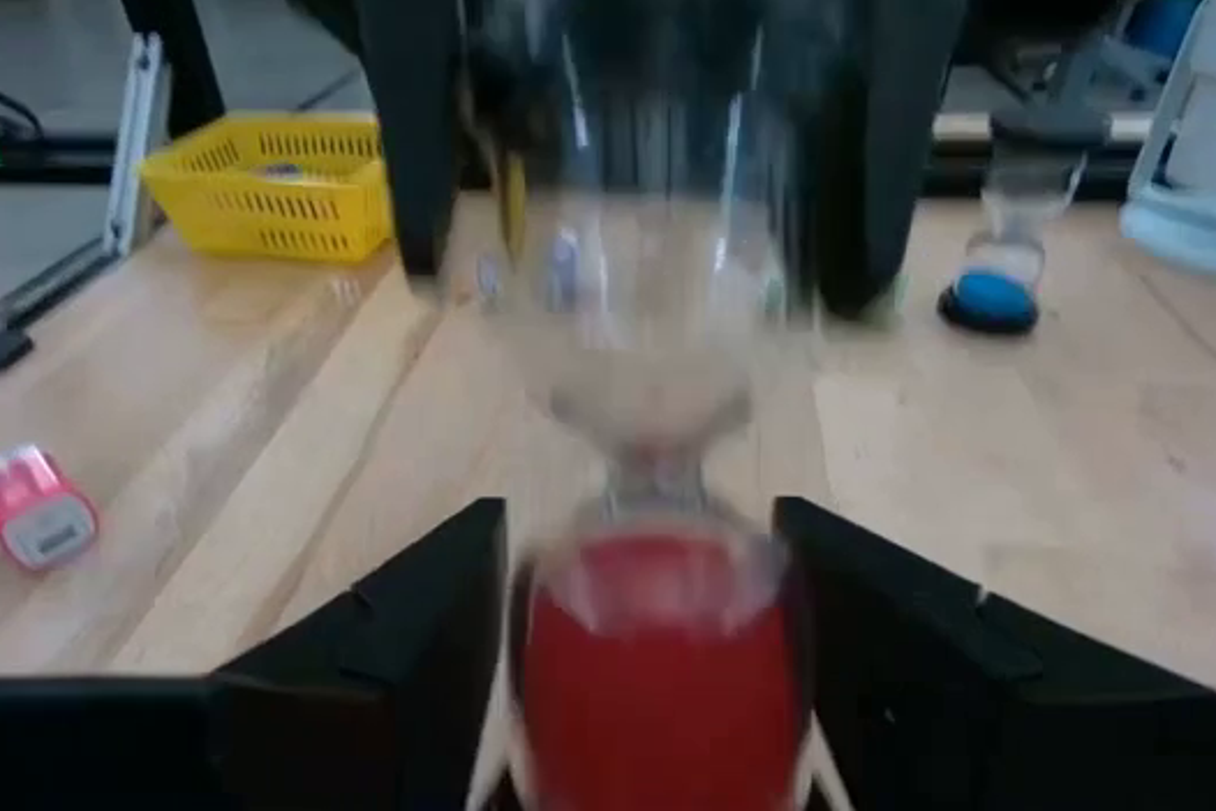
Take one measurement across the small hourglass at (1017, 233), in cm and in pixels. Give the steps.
True size ≈ 10.3 cm
Edges: (990, 333), (1054, 104)
Apparent size = sqrt((1054 - 990)^2 + (333 - 104)^2) = 238 px
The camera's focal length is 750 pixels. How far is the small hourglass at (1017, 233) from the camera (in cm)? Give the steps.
Depth = focal length * true size / apparent size = 750 * 10.3 / 238 = 32.5 cm
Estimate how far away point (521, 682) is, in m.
0.085
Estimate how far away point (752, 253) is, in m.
0.086
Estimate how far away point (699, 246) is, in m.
0.086
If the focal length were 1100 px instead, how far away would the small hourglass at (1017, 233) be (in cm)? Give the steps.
Depth = focal length * true size / apparent size = 1100 * 10.3 / 238 = 47.6 cm
